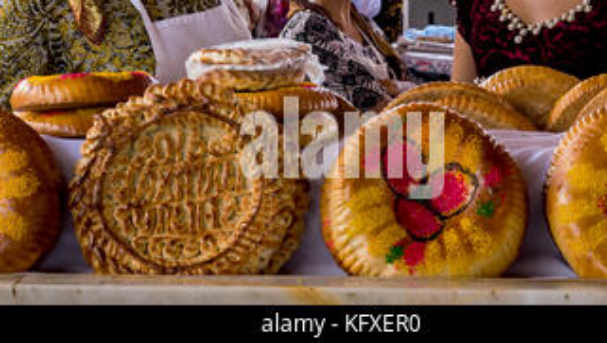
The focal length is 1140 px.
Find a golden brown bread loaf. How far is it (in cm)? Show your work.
Pixel: (180, 190)
Opposite edges: (82, 158), (303, 230)
Apparent span = √((303 − 82)² + (230 − 158)²) = 232 px
Actual span ≈ 32.4 cm
Distance from the camera = focal length × actual span ÷ apparent span = 1140 × 32.4 ÷ 232 = 159.2 cm
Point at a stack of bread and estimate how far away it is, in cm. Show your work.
Pixel: (269, 76)
Opposite edges: (191, 55), (354, 108)
Apparent span = √((354 − 191)² + (108 − 55)²) = 171 px
Actual span ≈ 25.7 cm
Distance from the camera = focal length × actual span ÷ apparent span = 1140 × 25.7 ÷ 171 = 171.3 cm
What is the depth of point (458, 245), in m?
1.512
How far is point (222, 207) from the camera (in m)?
1.590
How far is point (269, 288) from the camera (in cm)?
144.9
